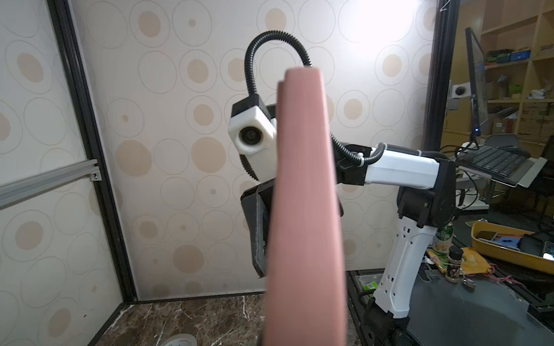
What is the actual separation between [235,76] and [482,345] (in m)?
0.923

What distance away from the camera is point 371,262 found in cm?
84.0

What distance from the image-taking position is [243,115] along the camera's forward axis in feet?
0.694

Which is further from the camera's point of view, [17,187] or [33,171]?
[33,171]

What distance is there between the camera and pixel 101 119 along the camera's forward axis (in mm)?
731

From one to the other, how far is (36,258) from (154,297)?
1.286 feet

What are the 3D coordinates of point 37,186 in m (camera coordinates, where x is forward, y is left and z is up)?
(0.562, 0.522, -0.028)

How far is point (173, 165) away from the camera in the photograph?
75.9 cm

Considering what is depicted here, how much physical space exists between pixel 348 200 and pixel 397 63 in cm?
41.9

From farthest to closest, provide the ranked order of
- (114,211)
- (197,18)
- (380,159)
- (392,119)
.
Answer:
1. (114,211)
2. (392,119)
3. (197,18)
4. (380,159)

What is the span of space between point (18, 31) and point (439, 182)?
937mm

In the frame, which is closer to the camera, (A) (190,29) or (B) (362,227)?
(A) (190,29)

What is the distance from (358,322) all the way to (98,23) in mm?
882

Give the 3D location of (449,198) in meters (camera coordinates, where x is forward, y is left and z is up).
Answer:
(0.437, -0.338, -0.046)

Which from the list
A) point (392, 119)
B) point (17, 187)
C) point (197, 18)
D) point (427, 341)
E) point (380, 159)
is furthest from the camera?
point (392, 119)

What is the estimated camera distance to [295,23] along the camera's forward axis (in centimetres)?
66.0

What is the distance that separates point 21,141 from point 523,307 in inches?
53.10

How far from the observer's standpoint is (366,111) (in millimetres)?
712

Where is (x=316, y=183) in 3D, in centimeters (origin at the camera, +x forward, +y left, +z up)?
(5.8, -1.0, -0.3)

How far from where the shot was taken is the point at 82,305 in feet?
2.245

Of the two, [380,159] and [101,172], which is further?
[101,172]

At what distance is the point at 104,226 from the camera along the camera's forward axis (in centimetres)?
77.7

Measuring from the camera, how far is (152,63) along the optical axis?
69.3cm
